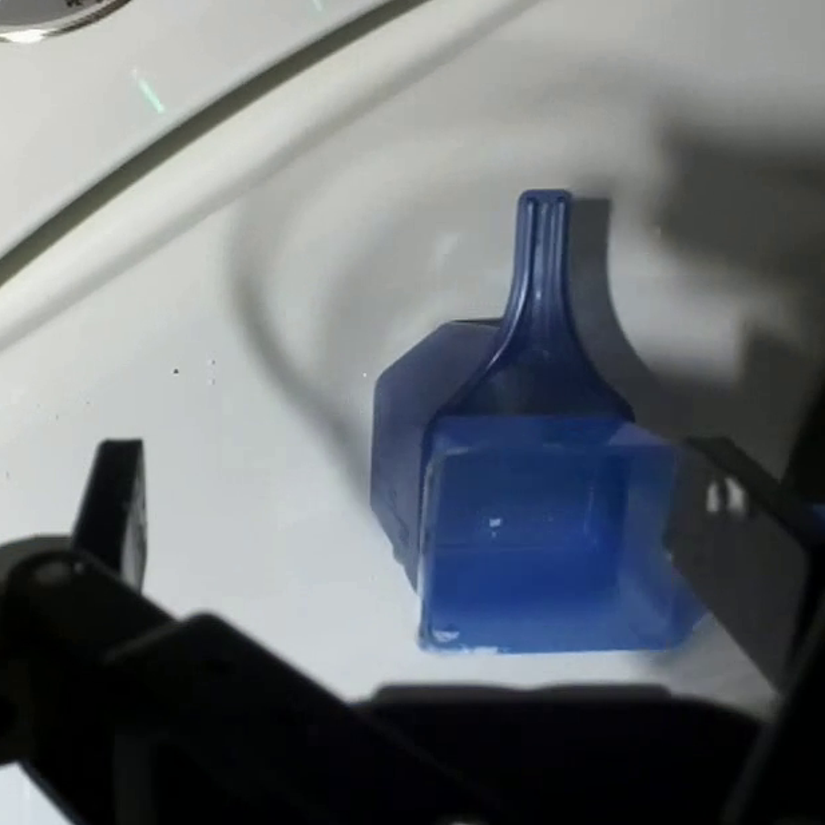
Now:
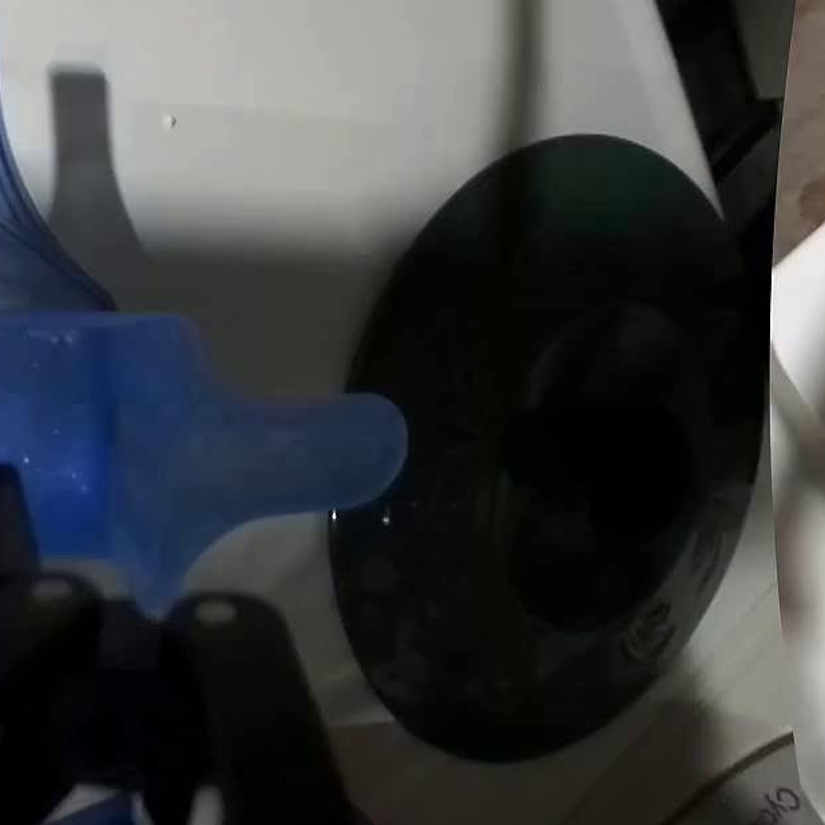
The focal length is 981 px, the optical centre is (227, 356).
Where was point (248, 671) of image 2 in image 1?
on the gripper
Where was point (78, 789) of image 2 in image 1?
on the gripper
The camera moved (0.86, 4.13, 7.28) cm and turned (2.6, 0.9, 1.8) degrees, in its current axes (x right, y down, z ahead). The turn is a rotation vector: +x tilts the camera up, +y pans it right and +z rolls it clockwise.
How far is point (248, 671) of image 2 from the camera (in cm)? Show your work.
Same point in image 1: it moves with the camera, so can't triangulate
Depth by eye ≈ 9.2 cm
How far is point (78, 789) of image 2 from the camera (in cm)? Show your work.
Same point in image 1: it moves with the camera, so can't triangulate
Depth by eye ≈ 11.2 cm
